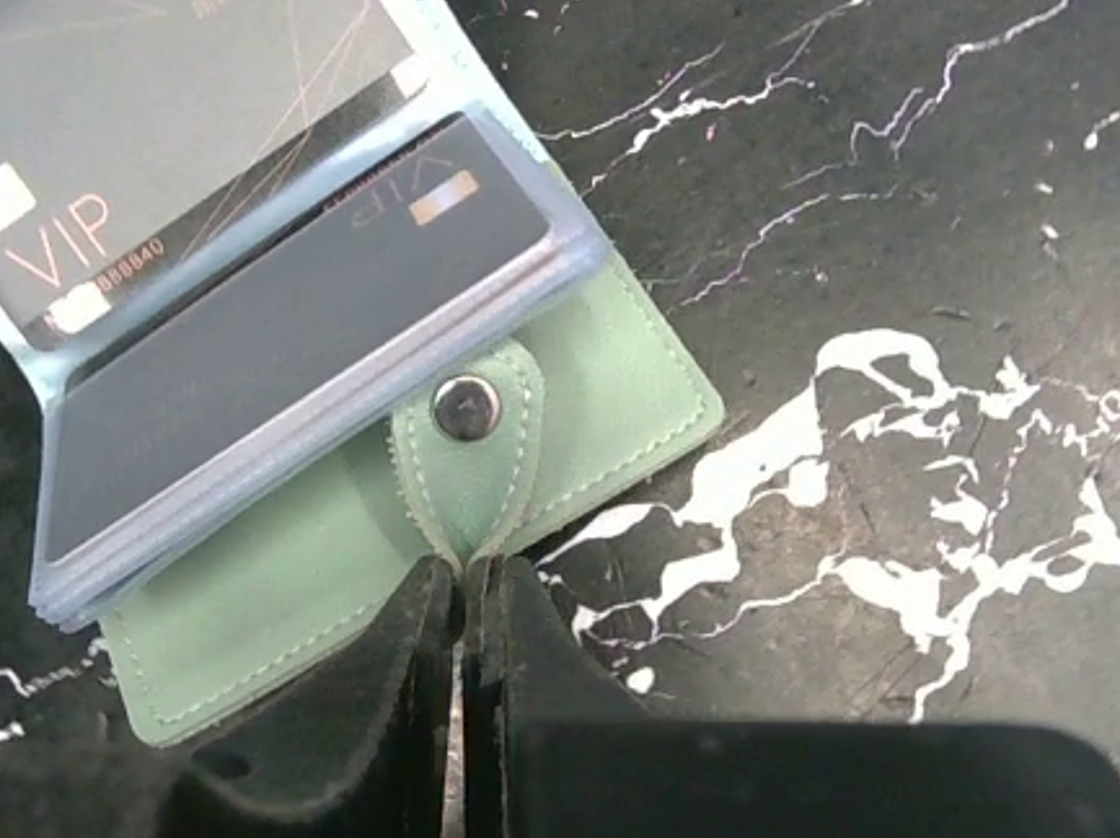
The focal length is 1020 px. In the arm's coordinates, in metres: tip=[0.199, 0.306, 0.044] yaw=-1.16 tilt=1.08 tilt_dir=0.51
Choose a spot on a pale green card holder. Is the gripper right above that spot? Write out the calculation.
Pale green card holder: at (598, 384)
Where the gripper would land: (499, 586)
Gap right in the image: about 0.019 m
Gap up in the image: about 0.031 m
Image right, in the arm's axes = (cos(yaw), sin(yaw)) = (cos(-1.16), sin(-1.16)) = (0.399, -0.917)
Image up, in the arm's axes = (-sin(yaw), cos(yaw)) = (0.917, 0.399)
Move = gap right * image right + gap up * image up = 0.019 * (0.399, -0.917) + 0.031 * (0.917, 0.399) = (0.036, -0.005) m
Goal = tip + move = (0.199, 0.306) + (0.036, -0.005) = (0.235, 0.301) m
Distance to move = sqrt(0.036^2 + (-0.005)^2) = 0.036 m
Lined up (within 0.02 m)? 0.036 >= 0.02, so no
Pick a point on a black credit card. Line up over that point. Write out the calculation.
Black credit card: at (148, 81)
Where the gripper would land: (499, 586)
Gap right in the image: about -0.056 m
Gap up in the image: about 0.086 m
Image right, in the arm's axes = (cos(yaw), sin(yaw)) = (cos(-1.16), sin(-1.16)) = (0.399, -0.917)
Image up, in the arm's axes = (-sin(yaw), cos(yaw)) = (0.917, 0.399)
Move = gap right * image right + gap up * image up = -0.056 * (0.399, -0.917) + 0.086 * (0.917, 0.399) = (0.057, 0.086) m
Goal = tip + move = (0.199, 0.306) + (0.057, 0.086) = (0.256, 0.392) m
Distance to move = sqrt(0.057^2 + 0.086^2) = 0.103 m
Lined up before the move (within 0.02 m)? 0.103 >= 0.02, so no
